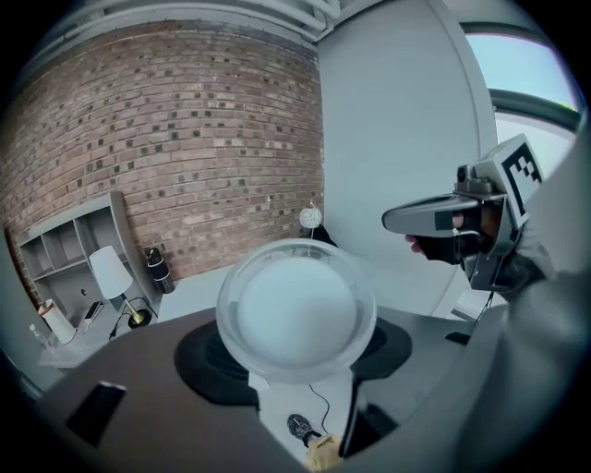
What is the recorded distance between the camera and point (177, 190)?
0.581 meters

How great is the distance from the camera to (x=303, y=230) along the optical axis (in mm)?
1153

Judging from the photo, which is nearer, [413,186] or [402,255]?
[413,186]

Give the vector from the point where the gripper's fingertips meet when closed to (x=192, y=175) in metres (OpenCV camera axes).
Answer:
(-0.538, -0.364, 0.494)

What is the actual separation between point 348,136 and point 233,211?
94.9cm

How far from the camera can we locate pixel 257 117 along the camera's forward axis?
0.687 m

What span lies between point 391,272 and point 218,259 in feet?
3.756

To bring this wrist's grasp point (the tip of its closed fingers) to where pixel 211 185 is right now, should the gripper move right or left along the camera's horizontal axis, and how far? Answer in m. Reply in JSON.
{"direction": "left", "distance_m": 0.461}

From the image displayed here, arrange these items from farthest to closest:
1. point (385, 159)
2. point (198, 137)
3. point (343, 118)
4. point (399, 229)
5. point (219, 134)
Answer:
point (343, 118) → point (385, 159) → point (219, 134) → point (198, 137) → point (399, 229)

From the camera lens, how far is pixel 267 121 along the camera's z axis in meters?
0.729

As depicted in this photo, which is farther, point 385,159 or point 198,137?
point 385,159

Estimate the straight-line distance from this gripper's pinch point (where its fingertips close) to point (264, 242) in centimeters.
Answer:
88.7

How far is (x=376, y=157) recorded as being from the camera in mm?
747

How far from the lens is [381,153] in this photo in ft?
2.339

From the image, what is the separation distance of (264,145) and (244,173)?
22.3 cm

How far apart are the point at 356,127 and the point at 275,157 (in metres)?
0.604

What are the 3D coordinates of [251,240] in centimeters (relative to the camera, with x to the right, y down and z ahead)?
(-28.2, 3.7, 90.8)

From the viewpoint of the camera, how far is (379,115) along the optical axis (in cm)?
63.4

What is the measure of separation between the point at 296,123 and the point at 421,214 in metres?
1.075

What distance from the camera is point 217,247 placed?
30.93 inches

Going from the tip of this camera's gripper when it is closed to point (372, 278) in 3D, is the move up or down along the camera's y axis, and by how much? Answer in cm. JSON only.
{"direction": "down", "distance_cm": 21.1}

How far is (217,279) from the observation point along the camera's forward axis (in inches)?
28.50

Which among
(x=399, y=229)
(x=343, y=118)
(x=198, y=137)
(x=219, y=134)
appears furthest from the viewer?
(x=343, y=118)

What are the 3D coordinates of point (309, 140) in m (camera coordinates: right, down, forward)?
(0.121, -0.720, 0.940)

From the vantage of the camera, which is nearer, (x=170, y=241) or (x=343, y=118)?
(x=170, y=241)

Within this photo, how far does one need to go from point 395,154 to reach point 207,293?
1.298m

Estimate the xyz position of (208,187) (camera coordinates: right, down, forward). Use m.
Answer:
(-0.466, -0.258, 0.670)
